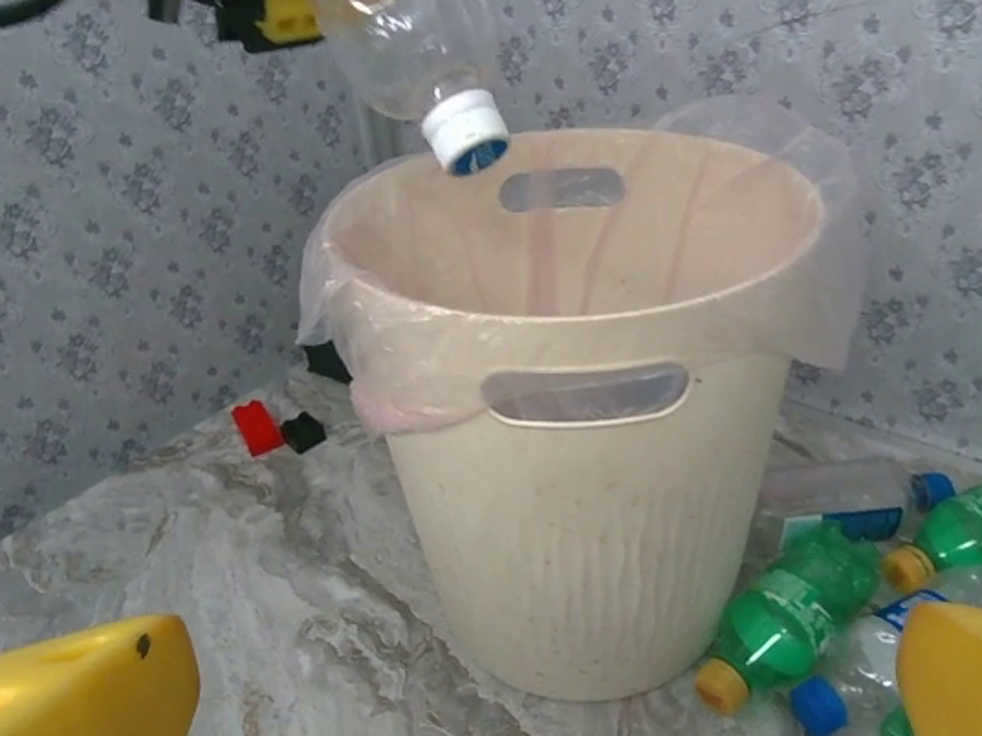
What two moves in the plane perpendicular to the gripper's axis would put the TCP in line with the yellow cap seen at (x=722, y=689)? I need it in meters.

0.108 m to the right / 0.276 m down

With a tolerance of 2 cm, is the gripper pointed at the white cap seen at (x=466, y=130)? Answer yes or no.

no

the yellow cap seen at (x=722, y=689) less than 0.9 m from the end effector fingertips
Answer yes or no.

yes

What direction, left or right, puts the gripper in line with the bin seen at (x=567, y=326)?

right

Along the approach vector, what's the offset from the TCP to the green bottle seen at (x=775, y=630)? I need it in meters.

0.260 m

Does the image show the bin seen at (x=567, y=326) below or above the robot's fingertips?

above

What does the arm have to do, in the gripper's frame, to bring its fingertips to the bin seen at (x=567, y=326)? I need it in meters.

0.010 m to the right / 0.030 m down / 0.191 m forward

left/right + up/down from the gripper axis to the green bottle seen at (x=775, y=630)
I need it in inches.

5.7 in to the right / 10.2 in down

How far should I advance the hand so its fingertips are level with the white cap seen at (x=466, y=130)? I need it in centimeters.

21.8 cm

